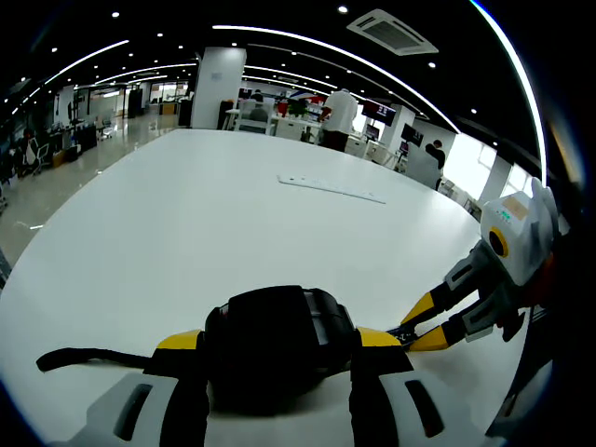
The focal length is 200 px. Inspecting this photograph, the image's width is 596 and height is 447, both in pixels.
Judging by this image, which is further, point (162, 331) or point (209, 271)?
point (209, 271)

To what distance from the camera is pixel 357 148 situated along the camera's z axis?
3413mm

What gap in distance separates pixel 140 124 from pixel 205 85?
204.3 centimetres

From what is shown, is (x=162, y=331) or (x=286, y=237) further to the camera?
(x=286, y=237)

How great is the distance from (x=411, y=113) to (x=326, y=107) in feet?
16.874

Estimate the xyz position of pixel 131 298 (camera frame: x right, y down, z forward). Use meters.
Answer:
(-0.143, 0.057, 0.135)

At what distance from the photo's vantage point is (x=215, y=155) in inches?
18.56

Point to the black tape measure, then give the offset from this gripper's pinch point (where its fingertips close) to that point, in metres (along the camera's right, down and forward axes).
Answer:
[277, 312], offset (-0.007, -0.027, -0.038)

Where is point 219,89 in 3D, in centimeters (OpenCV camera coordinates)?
(-182.4, -395.1, 403.1)

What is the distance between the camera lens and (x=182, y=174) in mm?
346

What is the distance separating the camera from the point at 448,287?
0.507 ft

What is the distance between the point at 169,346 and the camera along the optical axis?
0.238 ft

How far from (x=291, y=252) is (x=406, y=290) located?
6.65 inches

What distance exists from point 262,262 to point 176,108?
6403mm

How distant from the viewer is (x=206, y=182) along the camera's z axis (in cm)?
33.7

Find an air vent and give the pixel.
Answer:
[391, 32]

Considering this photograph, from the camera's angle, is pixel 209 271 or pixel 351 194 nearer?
pixel 209 271

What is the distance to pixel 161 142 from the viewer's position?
0.512 meters

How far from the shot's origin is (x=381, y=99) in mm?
5247
